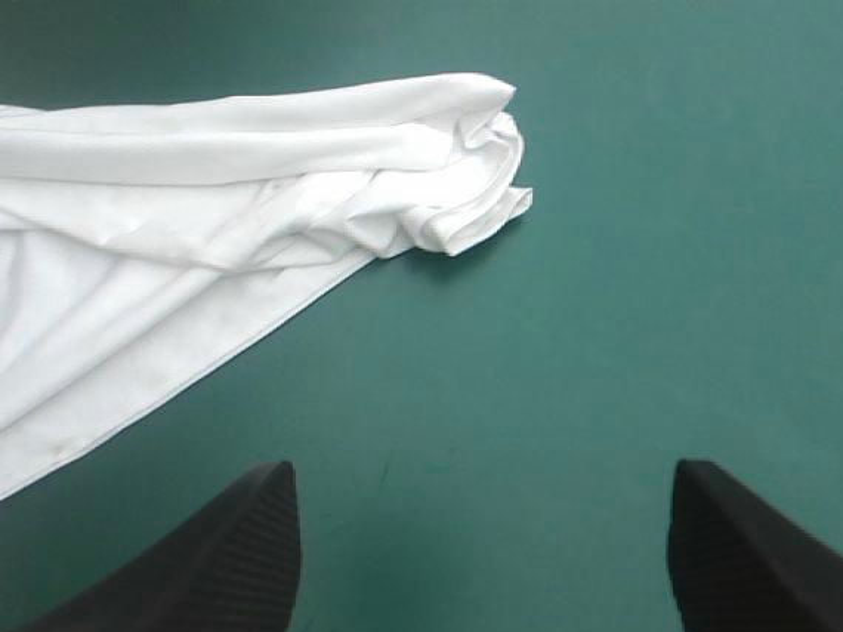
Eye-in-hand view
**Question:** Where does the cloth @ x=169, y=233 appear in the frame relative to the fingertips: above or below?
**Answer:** Above.

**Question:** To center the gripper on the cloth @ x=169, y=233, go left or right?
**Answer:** Left.

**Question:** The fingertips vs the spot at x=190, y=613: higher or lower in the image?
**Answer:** Higher.

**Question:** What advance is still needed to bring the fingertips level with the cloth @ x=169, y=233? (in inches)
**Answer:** 11.7 in.

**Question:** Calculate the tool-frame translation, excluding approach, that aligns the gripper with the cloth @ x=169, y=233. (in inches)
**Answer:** 6.7 in left and 1.0 in down.

